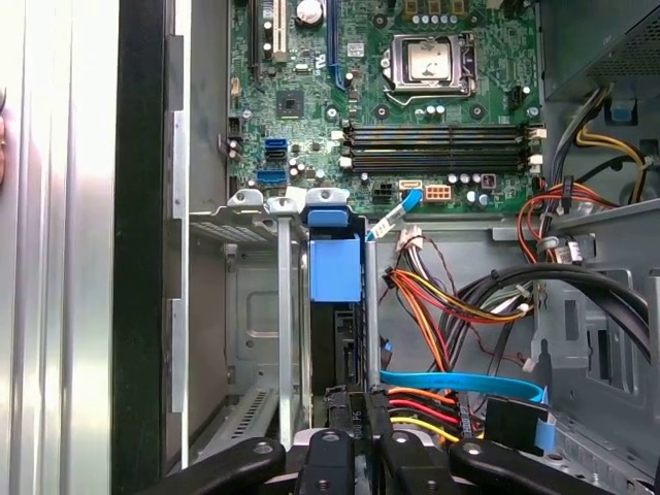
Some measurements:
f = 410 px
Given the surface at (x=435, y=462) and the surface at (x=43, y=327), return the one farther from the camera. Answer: The surface at (x=43, y=327).
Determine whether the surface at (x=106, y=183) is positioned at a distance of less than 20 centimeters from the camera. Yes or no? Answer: No.
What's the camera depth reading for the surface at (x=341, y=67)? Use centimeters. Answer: About 32.4 centimeters.
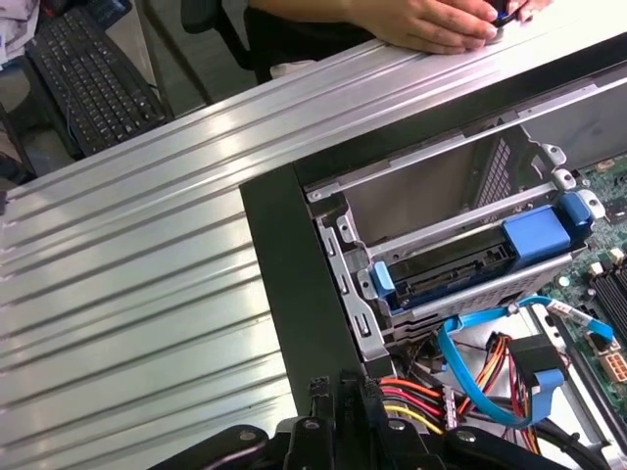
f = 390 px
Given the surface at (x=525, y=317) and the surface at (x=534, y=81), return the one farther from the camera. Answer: The surface at (x=525, y=317).
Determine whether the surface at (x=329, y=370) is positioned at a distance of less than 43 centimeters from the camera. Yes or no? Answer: Yes.
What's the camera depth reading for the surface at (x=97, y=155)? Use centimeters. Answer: About 53.1 centimeters.
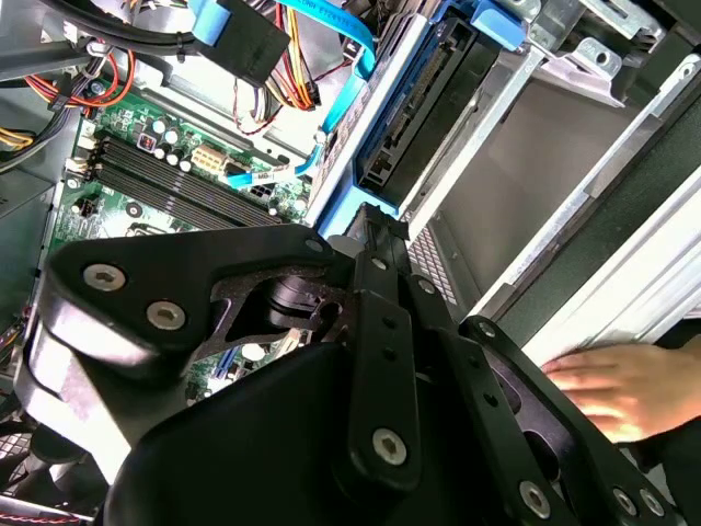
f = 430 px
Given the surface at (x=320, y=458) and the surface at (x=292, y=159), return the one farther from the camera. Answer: The surface at (x=292, y=159).
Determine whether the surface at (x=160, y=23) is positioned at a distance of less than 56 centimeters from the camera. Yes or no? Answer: Yes.
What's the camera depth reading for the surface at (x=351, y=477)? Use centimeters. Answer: About 6.0 centimeters.
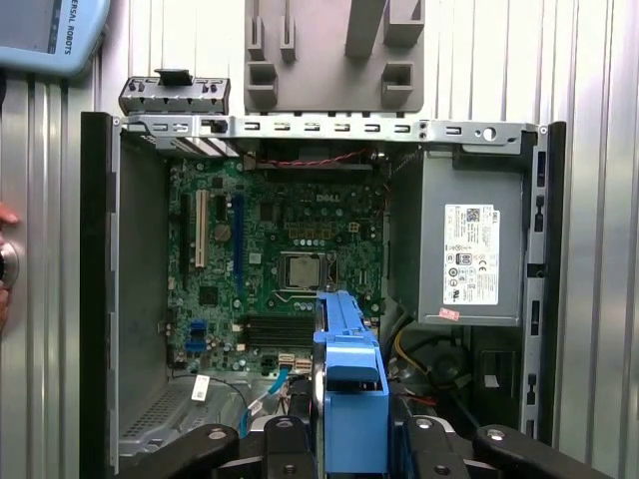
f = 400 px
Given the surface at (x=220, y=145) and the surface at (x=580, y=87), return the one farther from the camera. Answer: The surface at (x=580, y=87).
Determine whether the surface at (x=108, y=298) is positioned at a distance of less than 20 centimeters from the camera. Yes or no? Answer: No.
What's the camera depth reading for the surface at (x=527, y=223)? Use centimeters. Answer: About 29.7 centimeters.
